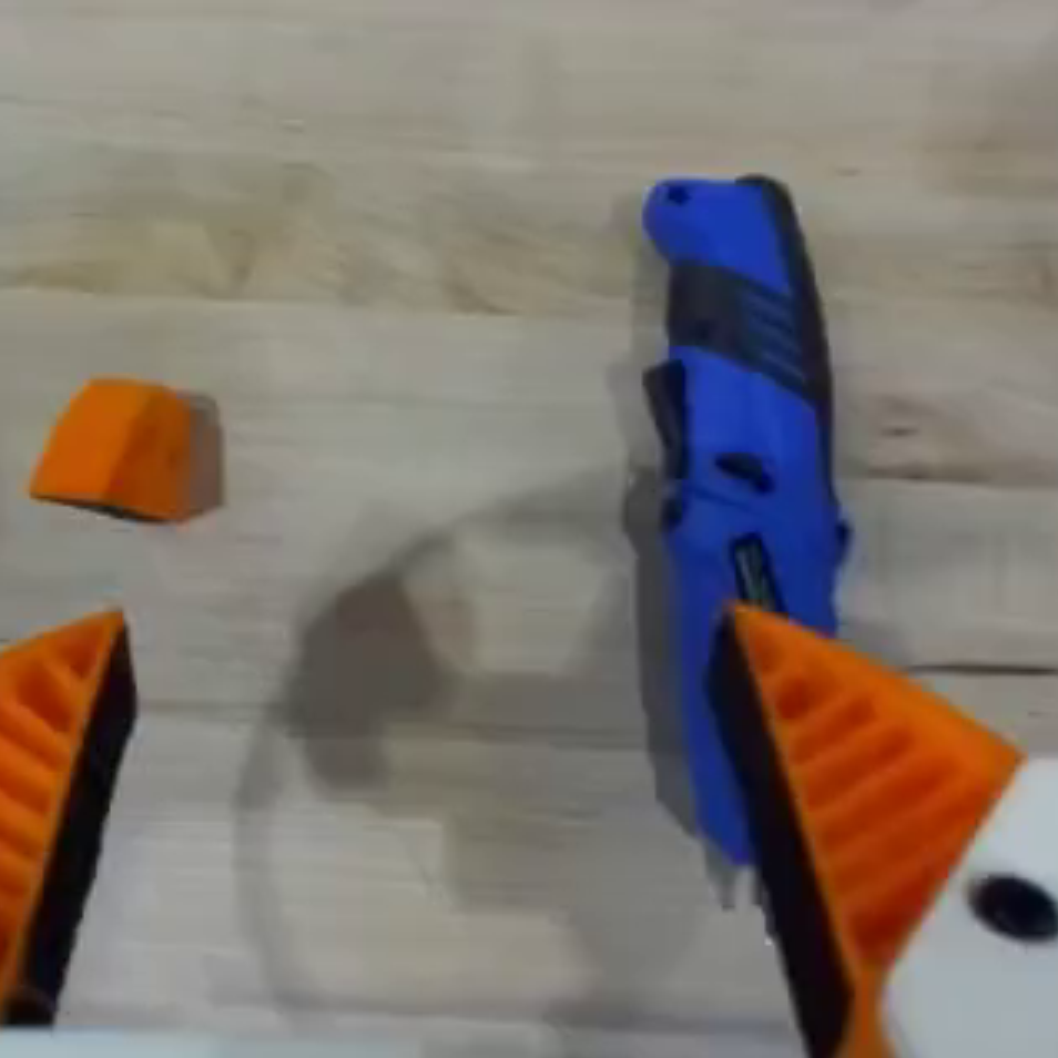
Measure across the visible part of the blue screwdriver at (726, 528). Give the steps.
Real size ≈ 5.3 cm
Edges: (662, 534), (844, 519)
Size in the image = √((844 - 662)² + (534 - 519)²) = 183 px
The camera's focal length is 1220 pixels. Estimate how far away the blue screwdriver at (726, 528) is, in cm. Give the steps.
Depth = focal length × real size / size in the image = 1220 × 5.3 / 183 = 35.3 cm
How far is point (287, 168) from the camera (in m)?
0.399
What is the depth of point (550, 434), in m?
0.394
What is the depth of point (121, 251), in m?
0.401
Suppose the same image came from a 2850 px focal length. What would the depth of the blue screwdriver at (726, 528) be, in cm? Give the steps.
Depth = focal length × real size / size in the image = 2850 × 5.3 / 183 = 82.5 cm
